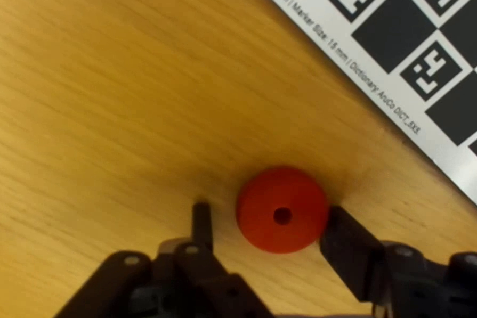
The real-world width of the orange disc near (282, 203) is close to 1.4 inches.
